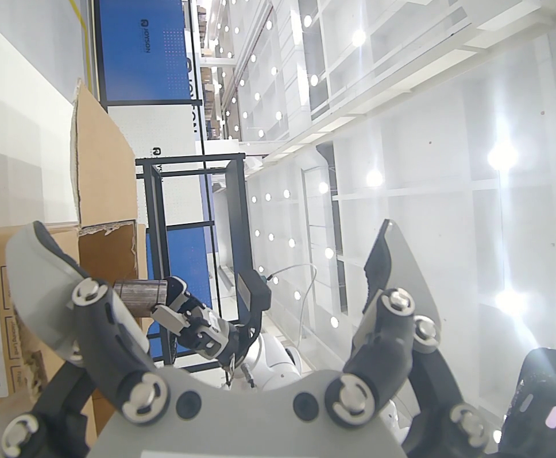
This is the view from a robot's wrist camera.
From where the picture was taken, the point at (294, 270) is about 5.9 m away.
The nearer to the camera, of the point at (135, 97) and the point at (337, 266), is the point at (135, 97).
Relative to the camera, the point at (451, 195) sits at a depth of 2.9 m.
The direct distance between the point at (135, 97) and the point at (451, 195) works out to 3.5 m.
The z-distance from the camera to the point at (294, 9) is 4.1 m.
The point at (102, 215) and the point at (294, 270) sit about 5.8 m from each other.
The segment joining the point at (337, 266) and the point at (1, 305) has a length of 5.2 m.
